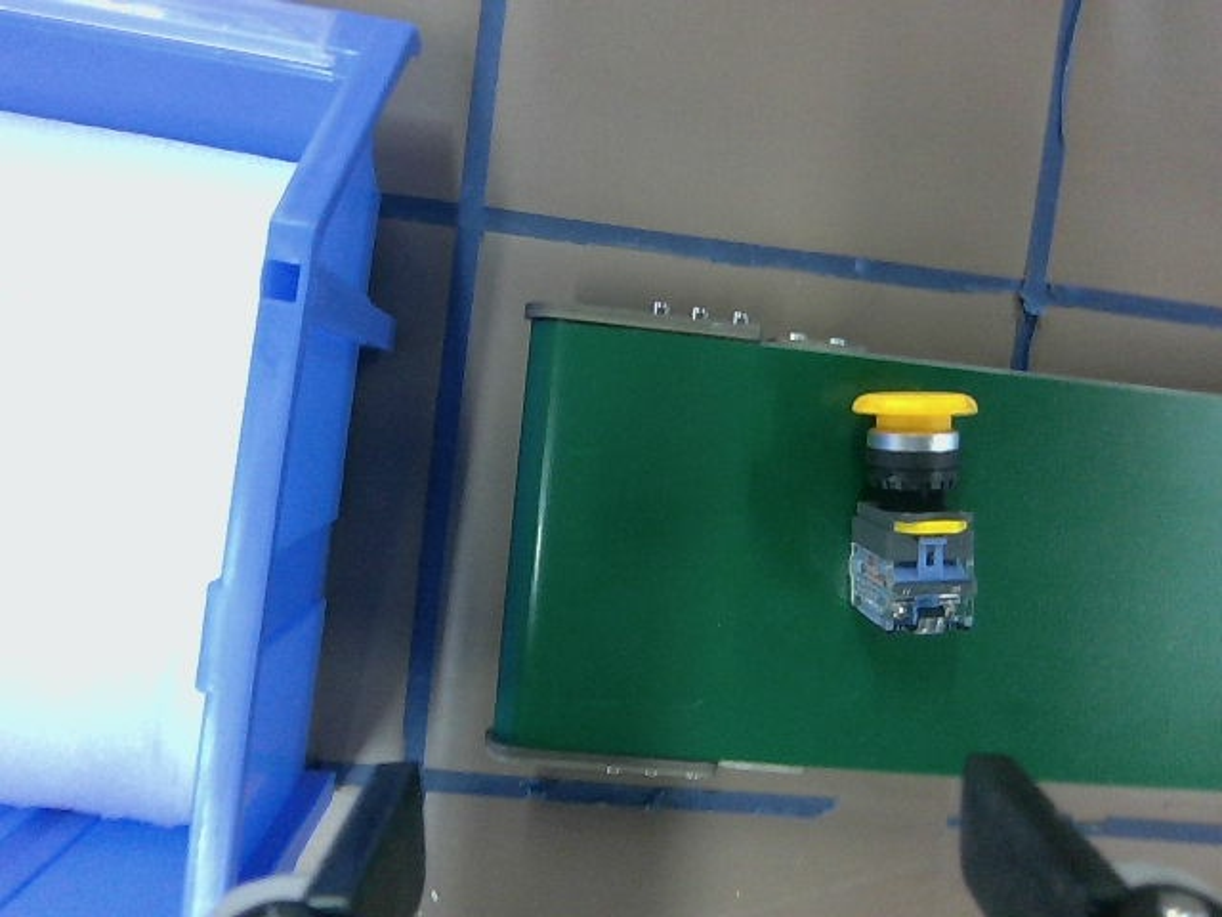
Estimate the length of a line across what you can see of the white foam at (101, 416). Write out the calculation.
Real size ≈ 25.2 cm
Opposite edges: (40, 805), (146, 137)
Size in pixels = √((146 - 40)² + (805 - 137)²) = 676 px
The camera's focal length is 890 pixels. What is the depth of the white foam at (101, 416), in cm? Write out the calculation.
Distance from the camera = focal length × real size / size in pixels = 890 × 25.2 / 676 = 33.2 cm
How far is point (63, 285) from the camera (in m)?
0.324
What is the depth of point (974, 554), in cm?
31.8
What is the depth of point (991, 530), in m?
0.319
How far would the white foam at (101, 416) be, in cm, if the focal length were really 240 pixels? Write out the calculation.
Distance from the camera = focal length × real size / size in pixels = 240 × 25.2 / 676 = 8.9 cm
